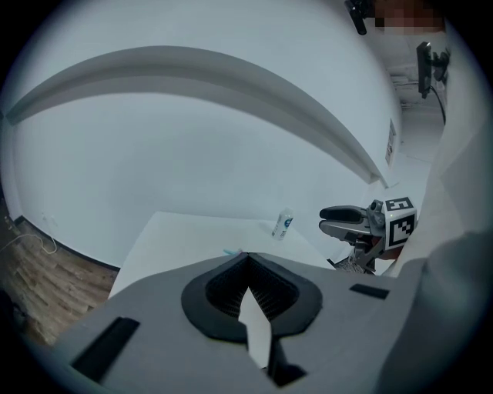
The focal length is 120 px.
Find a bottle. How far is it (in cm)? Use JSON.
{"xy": [283, 224], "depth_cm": 54.8}
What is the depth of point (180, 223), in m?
0.490
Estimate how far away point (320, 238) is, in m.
1.118
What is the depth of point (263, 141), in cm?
60.7
